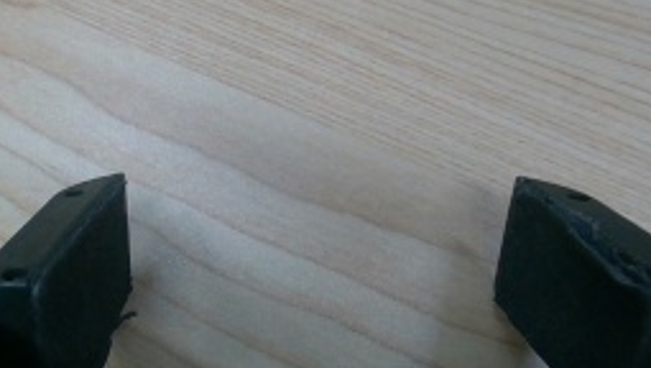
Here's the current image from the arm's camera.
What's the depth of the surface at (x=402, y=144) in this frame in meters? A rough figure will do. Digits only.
0.12
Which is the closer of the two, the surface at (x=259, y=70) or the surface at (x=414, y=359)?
surface at (x=414, y=359)
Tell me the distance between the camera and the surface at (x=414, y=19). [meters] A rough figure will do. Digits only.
0.14
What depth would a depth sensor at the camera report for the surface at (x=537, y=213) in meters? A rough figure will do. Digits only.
0.08
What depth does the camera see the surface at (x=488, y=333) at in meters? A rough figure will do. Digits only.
0.10
